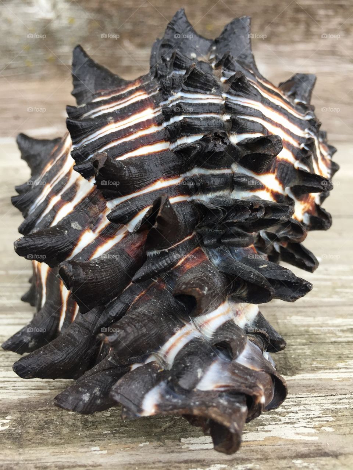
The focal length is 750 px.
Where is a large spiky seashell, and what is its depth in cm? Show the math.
Pixel: (171, 234)
Edges: (131, 415), (233, 20)
Apparent size = √((233 - 131)² + (415 - 20)²) = 408 px
Physical size ≈ 8.5 cm
Depth = focal length × physical size / apparent size = 750 × 8.5 / 408 = 15.6 cm
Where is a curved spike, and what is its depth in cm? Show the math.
Pixel: (91, 77)
Edges: (72, 61), (106, 90)
Apparent size = √((106 - 72)² + (90 - 61)²) = 45 px
Physical size ≈ 1.1 cm
Depth = focal length × physical size / apparent size = 750 × 1.1 / 45 = 18.3 cm
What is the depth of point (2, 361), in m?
0.177
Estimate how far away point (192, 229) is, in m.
0.154
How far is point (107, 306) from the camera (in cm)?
15.1
